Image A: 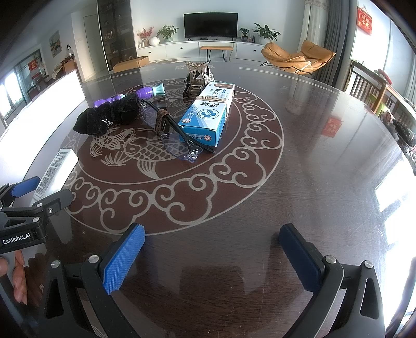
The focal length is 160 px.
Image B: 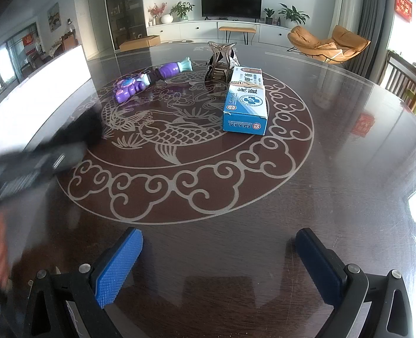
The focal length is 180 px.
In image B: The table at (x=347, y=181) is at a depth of 13.6 centimetres.
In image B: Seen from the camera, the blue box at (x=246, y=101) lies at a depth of 17.0 centimetres.
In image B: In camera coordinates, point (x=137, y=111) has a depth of 21.7 centimetres.
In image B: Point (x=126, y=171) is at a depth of 15.4 centimetres.
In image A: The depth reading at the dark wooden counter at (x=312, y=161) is 16.1 centimetres.
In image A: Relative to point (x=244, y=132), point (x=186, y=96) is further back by 6.1 centimetres.
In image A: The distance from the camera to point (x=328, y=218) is 11.9 centimetres.
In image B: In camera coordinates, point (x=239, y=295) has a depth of 9.0 centimetres.
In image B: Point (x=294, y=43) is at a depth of 141.1 centimetres.
